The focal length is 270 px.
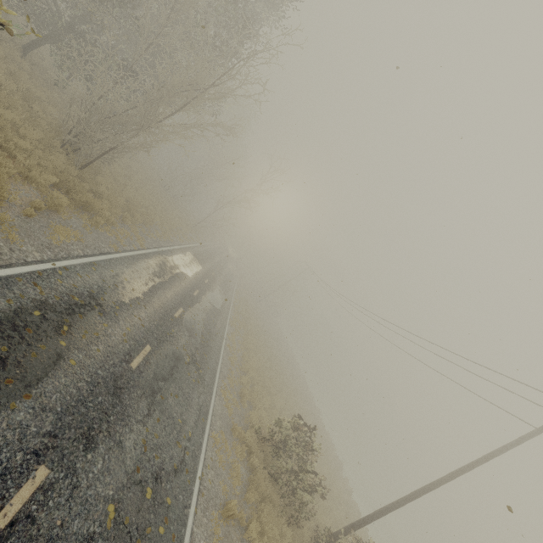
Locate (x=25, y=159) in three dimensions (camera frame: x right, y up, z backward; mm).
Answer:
(-9028, 4087, -9945)

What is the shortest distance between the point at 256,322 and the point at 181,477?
87.5 feet

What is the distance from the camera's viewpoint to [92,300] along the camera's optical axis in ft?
26.9

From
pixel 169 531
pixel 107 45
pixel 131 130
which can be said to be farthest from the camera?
pixel 107 45

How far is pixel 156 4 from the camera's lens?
51.9 ft

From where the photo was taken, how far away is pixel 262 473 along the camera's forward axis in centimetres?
1139

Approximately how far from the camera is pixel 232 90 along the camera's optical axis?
13.8 meters

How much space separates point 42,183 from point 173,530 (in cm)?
1134

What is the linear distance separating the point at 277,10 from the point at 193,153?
30148 millimetres

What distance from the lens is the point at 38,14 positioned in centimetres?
1717

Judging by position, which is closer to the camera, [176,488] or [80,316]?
[176,488]

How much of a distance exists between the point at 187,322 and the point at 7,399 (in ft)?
30.4

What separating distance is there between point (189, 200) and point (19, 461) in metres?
34.8

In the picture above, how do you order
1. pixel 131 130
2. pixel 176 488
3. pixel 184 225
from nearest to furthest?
pixel 176 488, pixel 131 130, pixel 184 225

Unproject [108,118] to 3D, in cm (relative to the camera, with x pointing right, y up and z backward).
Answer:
(-764, 717, -1270)

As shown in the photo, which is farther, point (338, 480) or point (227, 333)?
point (338, 480)

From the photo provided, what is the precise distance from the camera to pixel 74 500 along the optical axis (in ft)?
14.9

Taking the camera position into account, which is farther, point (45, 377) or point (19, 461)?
point (45, 377)

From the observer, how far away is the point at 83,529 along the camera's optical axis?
14.5 ft

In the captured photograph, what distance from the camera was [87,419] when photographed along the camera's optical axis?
563 centimetres

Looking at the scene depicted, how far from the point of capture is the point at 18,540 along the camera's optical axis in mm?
3660
